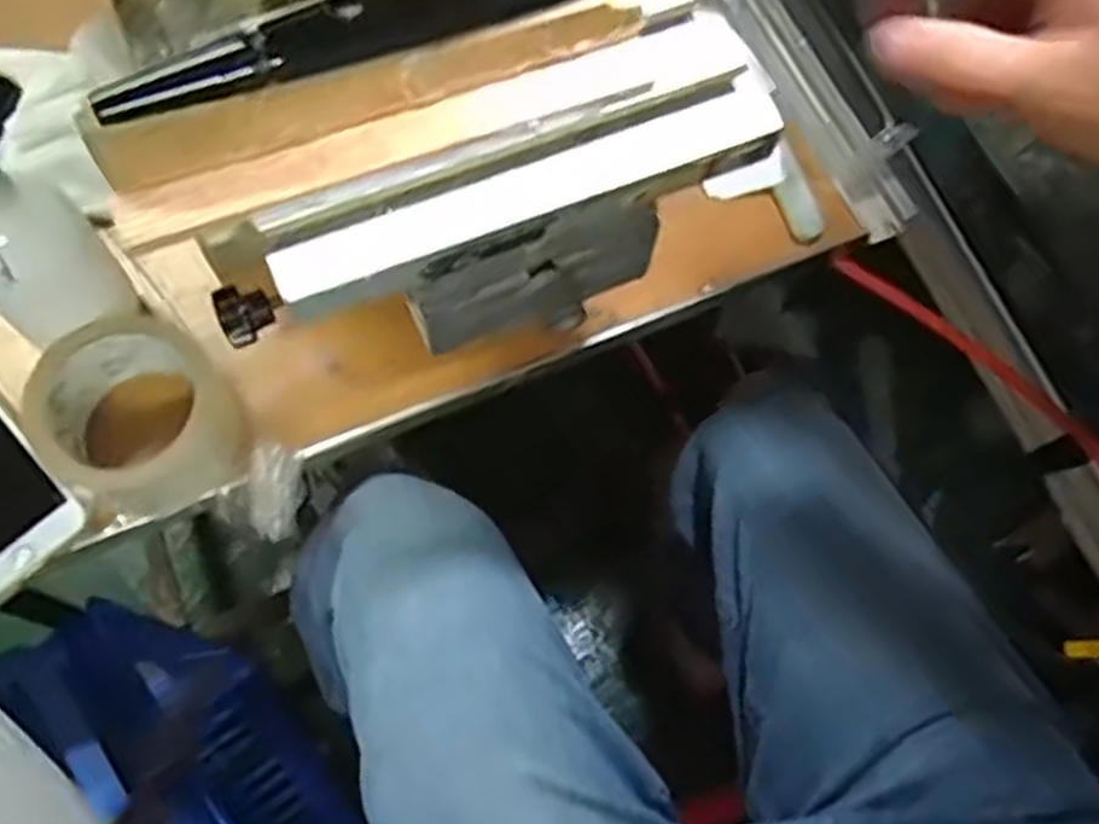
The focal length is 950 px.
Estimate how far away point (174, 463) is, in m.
0.483
